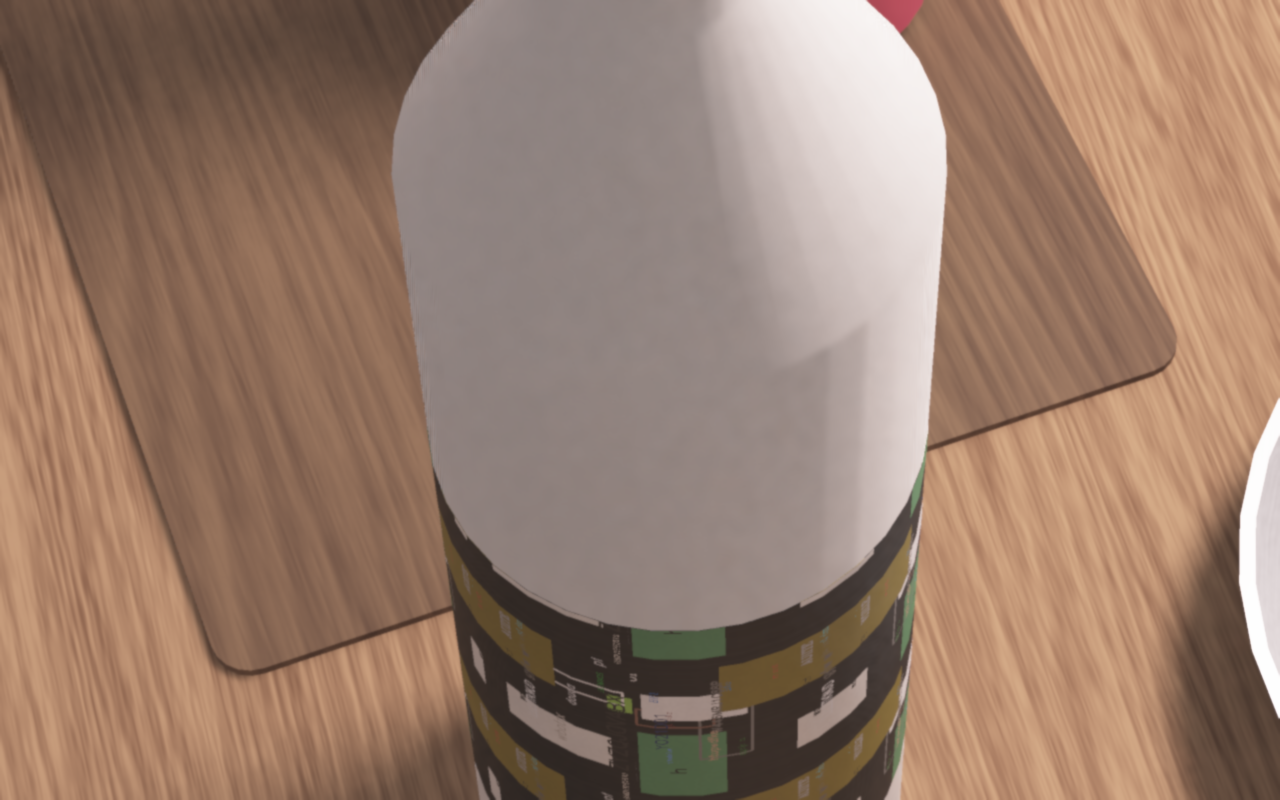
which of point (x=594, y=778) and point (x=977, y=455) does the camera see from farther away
Point (x=977, y=455).
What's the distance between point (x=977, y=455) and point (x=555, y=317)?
28.0 centimeters.
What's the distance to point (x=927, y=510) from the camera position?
83.1 centimeters.
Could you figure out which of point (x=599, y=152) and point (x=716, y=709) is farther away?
Point (x=716, y=709).
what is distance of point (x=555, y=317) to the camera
57.3 centimeters.
